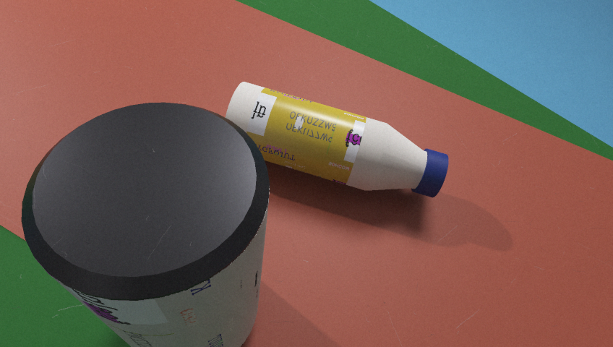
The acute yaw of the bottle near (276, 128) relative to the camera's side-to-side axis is 15 degrees.
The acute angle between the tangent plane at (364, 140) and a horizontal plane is 22 degrees.
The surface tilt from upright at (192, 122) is 90 degrees.
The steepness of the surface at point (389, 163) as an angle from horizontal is 49 degrees.
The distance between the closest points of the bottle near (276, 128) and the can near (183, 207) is 6.2 centimetres.
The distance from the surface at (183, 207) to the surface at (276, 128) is 13.6 centimetres.
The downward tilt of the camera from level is 54 degrees.
